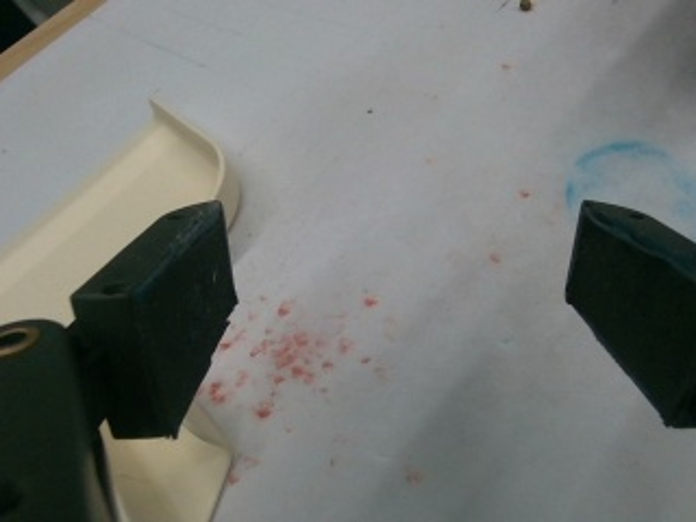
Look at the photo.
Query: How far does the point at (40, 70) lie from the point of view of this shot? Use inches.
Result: 13.0
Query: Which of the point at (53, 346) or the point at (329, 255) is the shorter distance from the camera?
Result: point at (53, 346)
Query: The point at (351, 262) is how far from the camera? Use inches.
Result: 6.9
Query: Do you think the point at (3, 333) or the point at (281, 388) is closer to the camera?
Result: point at (3, 333)
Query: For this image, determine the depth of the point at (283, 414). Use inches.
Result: 6.0
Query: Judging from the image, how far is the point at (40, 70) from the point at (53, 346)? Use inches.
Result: 13.4
